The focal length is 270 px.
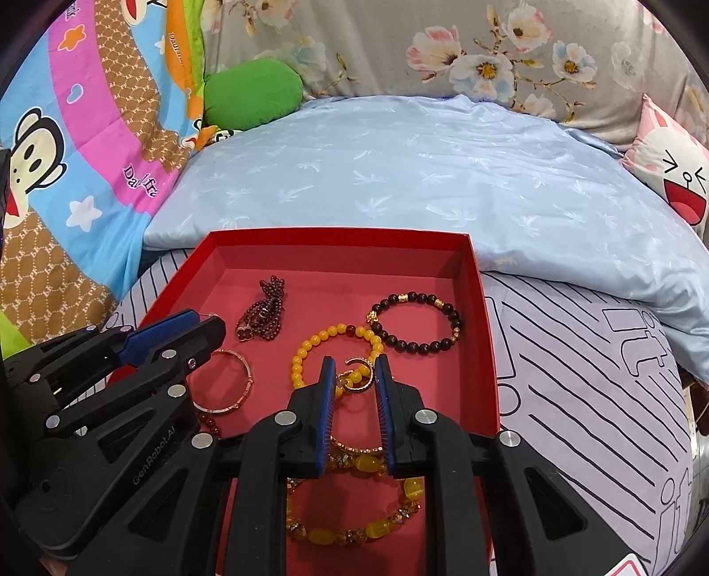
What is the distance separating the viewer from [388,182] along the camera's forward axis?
0.989 feet

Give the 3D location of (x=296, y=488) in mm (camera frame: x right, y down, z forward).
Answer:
(-34, 109, 128)

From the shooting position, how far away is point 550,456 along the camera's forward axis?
120mm

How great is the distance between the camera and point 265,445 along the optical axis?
0.064 meters

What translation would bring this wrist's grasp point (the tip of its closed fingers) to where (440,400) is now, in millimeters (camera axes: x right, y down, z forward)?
(53, 29, 31)

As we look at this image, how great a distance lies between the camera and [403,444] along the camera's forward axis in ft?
0.231

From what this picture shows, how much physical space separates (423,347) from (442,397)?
0.122 ft

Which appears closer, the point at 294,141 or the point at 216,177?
the point at 216,177

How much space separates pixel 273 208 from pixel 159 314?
0.545 ft

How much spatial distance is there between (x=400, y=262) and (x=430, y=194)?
10.8 centimetres

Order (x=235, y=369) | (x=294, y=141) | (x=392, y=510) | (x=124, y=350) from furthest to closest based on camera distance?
(x=294, y=141) > (x=235, y=369) > (x=392, y=510) > (x=124, y=350)

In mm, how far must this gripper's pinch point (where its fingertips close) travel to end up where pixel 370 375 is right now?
41

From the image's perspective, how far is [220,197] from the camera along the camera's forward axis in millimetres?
318

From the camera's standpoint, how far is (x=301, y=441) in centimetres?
7.2

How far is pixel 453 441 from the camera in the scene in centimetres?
6.5

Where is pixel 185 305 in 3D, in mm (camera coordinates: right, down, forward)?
(-153, 6, 214)

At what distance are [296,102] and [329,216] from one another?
2.499 ft

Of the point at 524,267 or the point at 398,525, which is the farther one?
the point at 524,267

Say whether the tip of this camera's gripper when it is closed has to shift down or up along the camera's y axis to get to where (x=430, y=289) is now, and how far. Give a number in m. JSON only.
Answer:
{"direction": "up", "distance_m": 0.044}

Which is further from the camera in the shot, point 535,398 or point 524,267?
point 524,267

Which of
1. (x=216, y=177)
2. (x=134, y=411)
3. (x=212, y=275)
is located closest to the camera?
(x=134, y=411)

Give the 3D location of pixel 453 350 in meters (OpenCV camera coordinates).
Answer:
(0.069, 0.037, 0.183)

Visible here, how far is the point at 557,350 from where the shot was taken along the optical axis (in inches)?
6.69

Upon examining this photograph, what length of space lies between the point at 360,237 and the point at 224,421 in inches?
6.83

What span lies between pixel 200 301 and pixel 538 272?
0.316 meters

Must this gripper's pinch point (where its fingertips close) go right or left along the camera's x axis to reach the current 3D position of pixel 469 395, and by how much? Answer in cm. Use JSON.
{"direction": "right", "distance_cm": 6.8}

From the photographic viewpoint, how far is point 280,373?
0.609 ft
